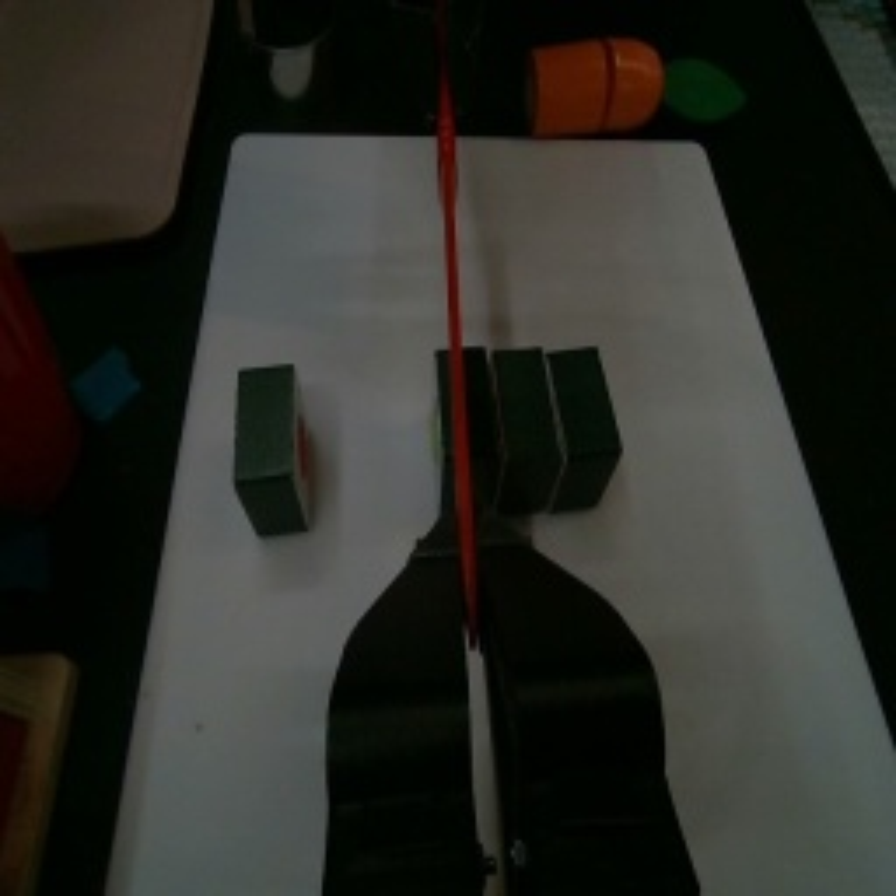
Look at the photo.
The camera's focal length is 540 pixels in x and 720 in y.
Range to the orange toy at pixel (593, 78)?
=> 0.296 meters
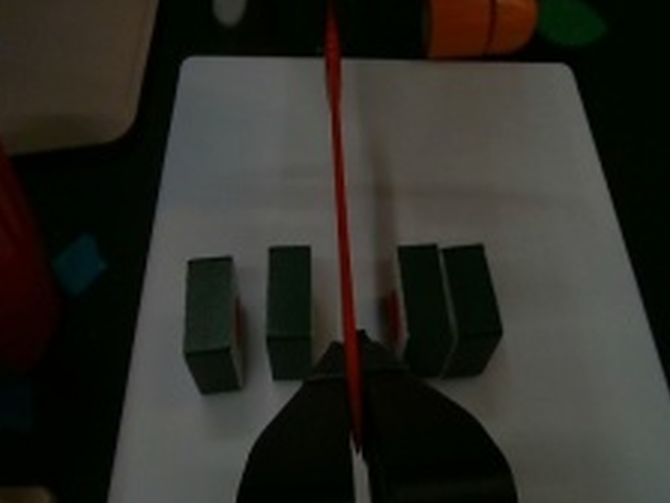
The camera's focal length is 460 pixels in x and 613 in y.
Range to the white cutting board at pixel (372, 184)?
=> 0.280 meters
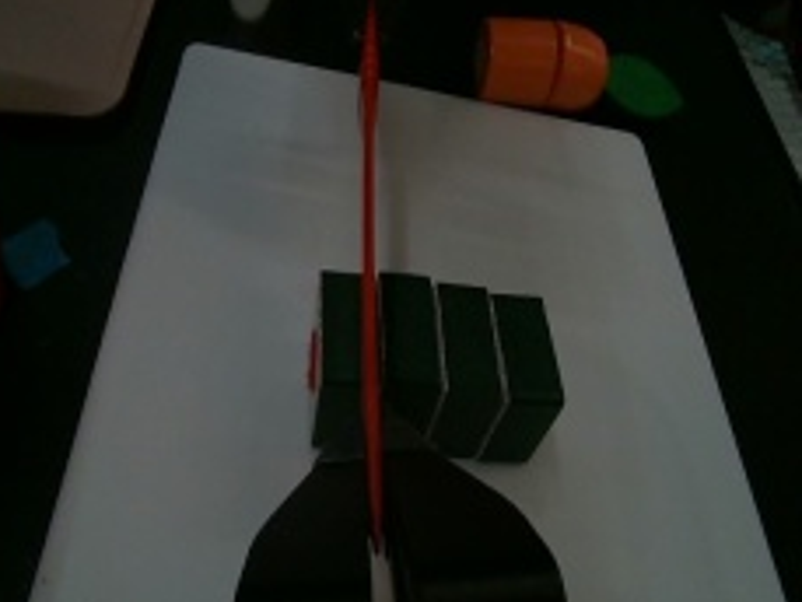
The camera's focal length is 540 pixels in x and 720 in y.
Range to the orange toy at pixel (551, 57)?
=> 0.310 meters
